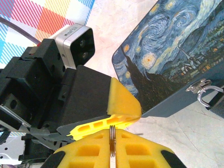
Test item: indicate whether the hasp @ (196, 87) is located left or right of the gripper.
Options: left | right
=> right
Give me the in-plane correction for aiming the gripper at the tin @ (168, 59).
Options: 6.8 cm right and 2.6 cm up | 6.8 cm left and 2.6 cm up | 6.8 cm right and 2.6 cm down | 6.8 cm left and 2.6 cm down
=> 6.8 cm right and 2.6 cm up
What advance is still needed to bring the fingertips level with the padlock @ (215, 104)?
Options: 15.4 cm | 10.0 cm | 23.7 cm | 6.5 cm
=> 6.5 cm
How far in the gripper's pointing direction does the hasp @ (196, 87) lie beyond the fingertips?
Options: 10.4 cm | 16.1 cm | 6.7 cm
=> 6.7 cm
Looking at the image, does the padlock @ (215, 104) sit to the right of the end effector?
Options: No | Yes
=> Yes
Along the approach direction, how far must the gripper still advance to reach the tin @ (168, 59)?
Options: 9.4 cm | 4.6 cm
=> 9.4 cm
